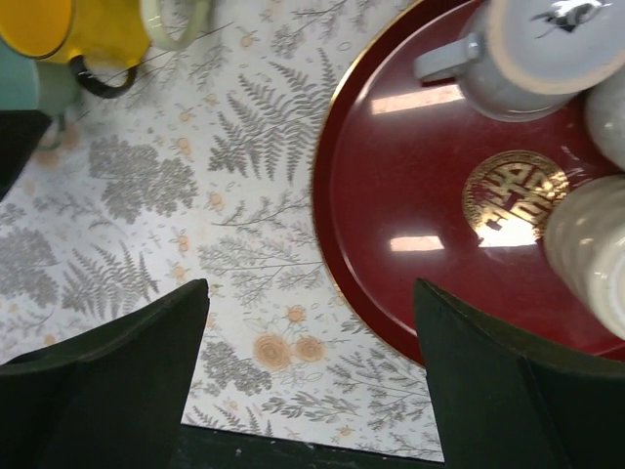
Query: If you scanned the image starting at its left edge, which would you reach last, the white mug at <584, 232> or the yellow mug at <107, 33>?
Result: The white mug
Query: If you nudge a selection box from the yellow mug at <107, 33> to the white mug at <584, 232> on this image using arrow keys, do you press left or right?
Result: Right
Query: If y counts upward from the bottom of the image, does min(y of the white mug at <584, 232>, y of the yellow mug at <107, 33>) equal the y of the white mug at <584, 232>?
Result: Yes
Query: With the gripper at the image centre, which of its sides is more likely to bump the red plate at <439, 192>, left or right?
Result: Right
